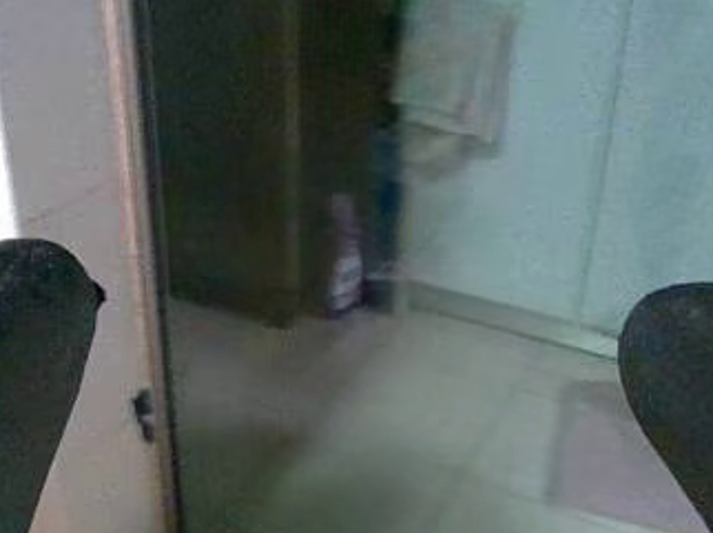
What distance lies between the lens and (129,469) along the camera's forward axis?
98.5 centimetres

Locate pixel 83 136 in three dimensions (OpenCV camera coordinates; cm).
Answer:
(-25.7, -12.3, 82.2)

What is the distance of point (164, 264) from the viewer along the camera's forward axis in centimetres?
95.8

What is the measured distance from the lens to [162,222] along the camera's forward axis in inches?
36.80

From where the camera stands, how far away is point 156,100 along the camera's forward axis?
877 mm

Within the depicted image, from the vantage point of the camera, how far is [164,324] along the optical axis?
3.225ft

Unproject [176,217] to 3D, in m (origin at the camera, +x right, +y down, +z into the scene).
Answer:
(-0.190, -0.052, 0.929)

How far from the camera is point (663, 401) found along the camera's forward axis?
98mm

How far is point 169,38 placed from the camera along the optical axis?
846 millimetres

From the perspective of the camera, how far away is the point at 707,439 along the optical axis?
0.298ft

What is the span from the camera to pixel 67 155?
0.810 m

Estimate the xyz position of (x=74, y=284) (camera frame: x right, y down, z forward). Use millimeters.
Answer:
(-31, 2, 96)
